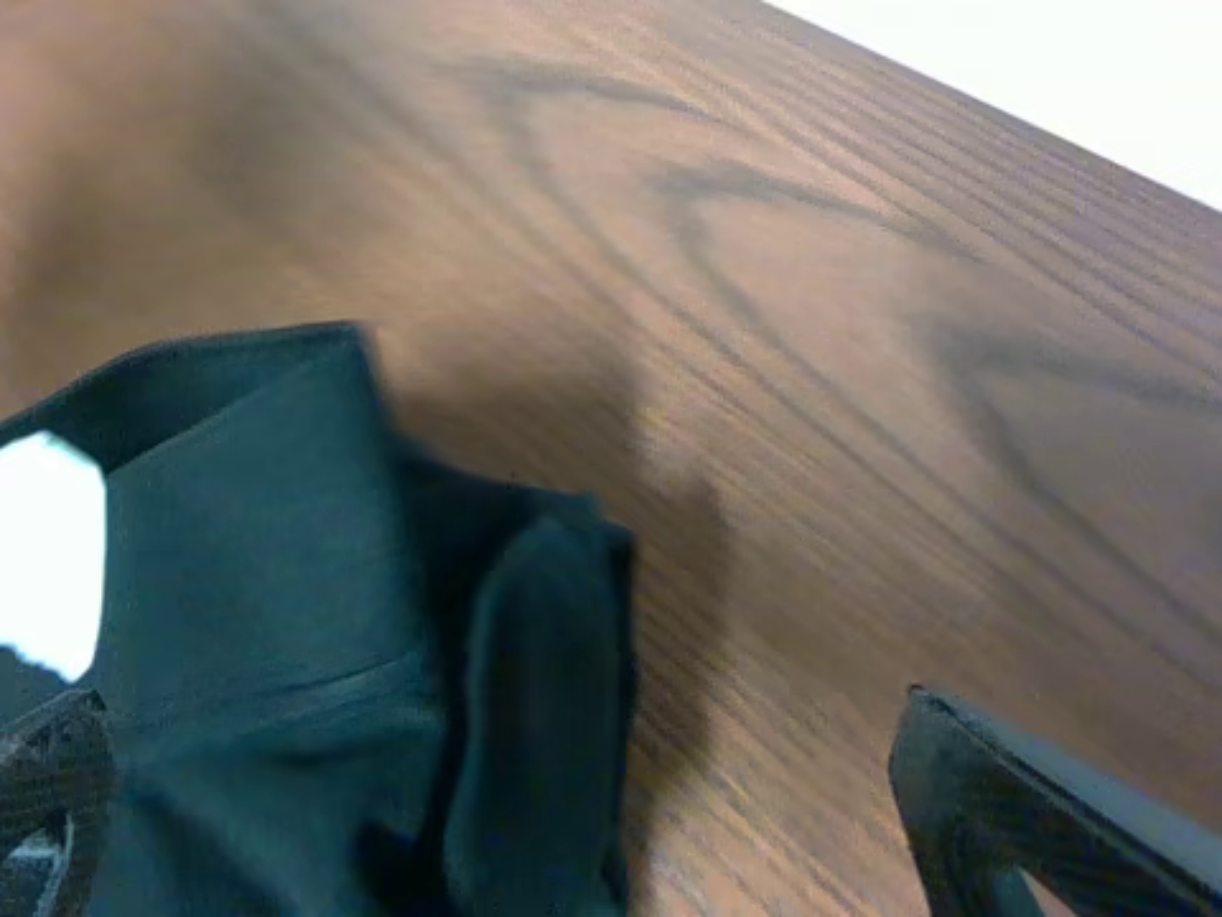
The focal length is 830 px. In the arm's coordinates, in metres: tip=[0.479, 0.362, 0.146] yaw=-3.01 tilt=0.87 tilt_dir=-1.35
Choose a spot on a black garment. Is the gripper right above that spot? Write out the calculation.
Black garment: pixel (360, 673)
Where the gripper would land: (537, 793)
Gap right in the picture ≈ -0.033 m
Gap up in the picture ≈ 0.020 m
Picture right, in the arm's axes = (cos(yaw), sin(yaw)) = (cos(-3.01), sin(-3.01)) = (-0.991, -0.131)
Picture up, in the arm's axes = (-sin(yaw), cos(yaw)) = (0.131, -0.991)
Move = gap right × picture right + gap up × picture up = -0.033 × (-0.991, -0.131) + 0.020 × (0.131, -0.991) = (0.035, -0.015) m
New position = tip + move = (0.479, 0.362) + (0.035, -0.015) = (0.514, 0.347) m
Length of the move = √(0.035² + (-0.015)²) = 0.038 m
Lined up (within 0.02 m)? 0.038 ≥ 0.02, so no
